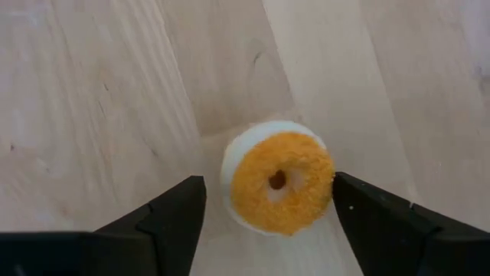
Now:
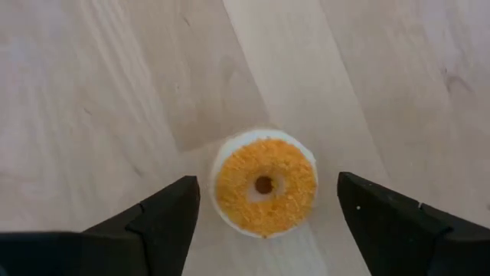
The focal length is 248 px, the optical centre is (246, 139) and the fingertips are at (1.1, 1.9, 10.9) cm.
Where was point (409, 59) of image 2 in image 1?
[443, 55]
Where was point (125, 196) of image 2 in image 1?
[142, 181]
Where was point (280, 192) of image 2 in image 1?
[301, 186]
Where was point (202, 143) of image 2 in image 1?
[224, 128]
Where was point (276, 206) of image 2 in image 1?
[296, 201]
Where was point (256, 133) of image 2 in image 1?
[275, 126]
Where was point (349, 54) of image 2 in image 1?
[383, 49]
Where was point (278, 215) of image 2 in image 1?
[300, 209]
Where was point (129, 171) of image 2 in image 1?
[147, 154]
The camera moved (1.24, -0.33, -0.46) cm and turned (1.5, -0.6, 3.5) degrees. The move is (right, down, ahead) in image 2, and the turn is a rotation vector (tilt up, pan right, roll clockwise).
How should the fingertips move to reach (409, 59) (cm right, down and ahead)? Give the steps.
Match in image 1: (443, 55)
Lens distortion: small
Without the rotation = (443, 55) rotated by (-1.5, 0.6, -3.5) degrees = (440, 50)
Disparity in x = 440 - 409 = 31 px
Pixels from centre = 440 - 246 = 194 px
Depth = (focal length * move right - pixels from centre * move ahead) / disparity = (248 * 1.24 - 194 * (-0.46)) / 31 = (307.52 - (-89.24)) / 31 = 396.76 / 31 = 12.8 cm
Right of the camera ~ 8.6 cm
Down from the camera ~ -4.2 cm
From the fingertips = (right, down, depth) - fingertips = (8.6, -4.2, 12.8) - (1.1, 1.9, 10.9) = (7.5, -6.1, 1.9) cm
Would closing now pinch that exact spot? no
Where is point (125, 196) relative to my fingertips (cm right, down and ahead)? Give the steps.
Match in image 1: (142, 181)
Lens distortion: small
Without the rotation = (142, 181) rotated by (-1.5, 0.6, -3.5) degrees = (147, 194)
Disparity in x = 147 - 125 = 22 px
Pixels from centre = 147 - 246 = -99 px
Depth = (focal length * move right - pixels from centre * move ahead) / disparity = (248 * 1.24 - (-99) * (-0.46)) / 22 = (307.52 - 45.54) / 22 = 261.98 / 22 = 11.9 cm
Right of the camera = (x - centre x) * depth / focal length = (125 - 246) * 11.9 / 248 = -5.8 cm
Down from the camera = (y - centre y) * depth / focal length = (196 - 139) * 11.9 / 248 = 2.7 cm
From the fingertips = (right, down, depth) - fingertips = (-5.8, 2.7, 11.9) - (1.1, 1.9, 10.9) = (-6.9, 0.8, 1.0) cm
Would closing now pinch that exact spot? no
